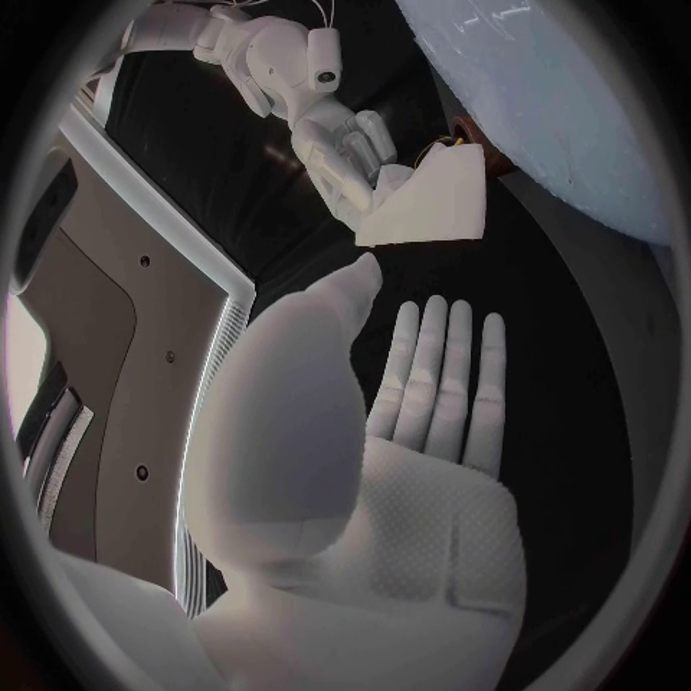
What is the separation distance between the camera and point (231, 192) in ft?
3.170

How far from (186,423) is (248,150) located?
135.7cm

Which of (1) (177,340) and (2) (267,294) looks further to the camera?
(2) (267,294)

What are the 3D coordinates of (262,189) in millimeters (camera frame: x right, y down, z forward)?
(-527, -778, 987)

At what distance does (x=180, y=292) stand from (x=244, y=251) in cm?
53.7

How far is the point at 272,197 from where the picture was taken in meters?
1.038

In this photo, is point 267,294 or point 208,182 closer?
point 208,182

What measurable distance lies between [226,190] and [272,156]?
0.371 meters

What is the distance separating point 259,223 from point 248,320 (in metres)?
0.600

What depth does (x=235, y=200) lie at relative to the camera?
101.5cm

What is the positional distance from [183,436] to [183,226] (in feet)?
3.769

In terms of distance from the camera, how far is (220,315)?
1.233 metres

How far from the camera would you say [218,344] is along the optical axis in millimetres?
1187

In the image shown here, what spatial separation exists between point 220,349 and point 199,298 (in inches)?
12.86

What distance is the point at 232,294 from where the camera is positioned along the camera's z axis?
52.32 inches

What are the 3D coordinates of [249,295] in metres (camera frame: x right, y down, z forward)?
(-0.806, -0.331, 1.458)

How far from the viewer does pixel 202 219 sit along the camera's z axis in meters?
1.070

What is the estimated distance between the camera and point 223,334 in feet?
4.048

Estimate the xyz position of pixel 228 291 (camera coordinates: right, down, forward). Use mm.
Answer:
(-914, -334, 1298)

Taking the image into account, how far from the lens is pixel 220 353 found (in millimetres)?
1197
